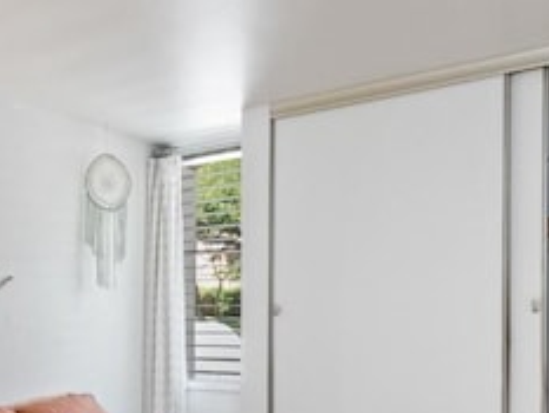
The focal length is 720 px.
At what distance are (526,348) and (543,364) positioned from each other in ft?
0.35

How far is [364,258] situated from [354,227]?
181mm

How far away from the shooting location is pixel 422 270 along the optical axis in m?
3.84

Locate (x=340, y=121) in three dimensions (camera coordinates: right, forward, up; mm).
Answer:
(349, 4193, 449)

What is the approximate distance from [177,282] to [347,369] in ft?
4.99

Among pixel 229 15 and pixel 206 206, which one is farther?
pixel 206 206

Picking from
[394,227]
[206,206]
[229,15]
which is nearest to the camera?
[229,15]

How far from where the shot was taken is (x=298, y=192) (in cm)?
426

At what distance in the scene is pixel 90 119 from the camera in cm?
464

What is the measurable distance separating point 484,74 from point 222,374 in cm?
249

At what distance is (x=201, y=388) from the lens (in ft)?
16.0

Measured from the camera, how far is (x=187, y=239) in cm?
513

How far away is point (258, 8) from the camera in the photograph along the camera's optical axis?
122 inches

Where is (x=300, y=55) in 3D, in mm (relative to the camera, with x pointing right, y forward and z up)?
(107, 3644, 702)

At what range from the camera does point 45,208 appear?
171 inches

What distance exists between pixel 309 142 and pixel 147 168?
143 cm

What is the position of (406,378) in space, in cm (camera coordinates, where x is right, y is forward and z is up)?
(68, 380, -91)

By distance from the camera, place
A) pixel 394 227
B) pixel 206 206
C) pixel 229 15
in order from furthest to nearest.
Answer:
pixel 206 206, pixel 394 227, pixel 229 15

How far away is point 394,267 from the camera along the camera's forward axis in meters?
3.91

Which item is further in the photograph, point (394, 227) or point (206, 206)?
point (206, 206)

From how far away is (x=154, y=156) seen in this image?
518 centimetres

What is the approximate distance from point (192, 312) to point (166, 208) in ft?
2.45
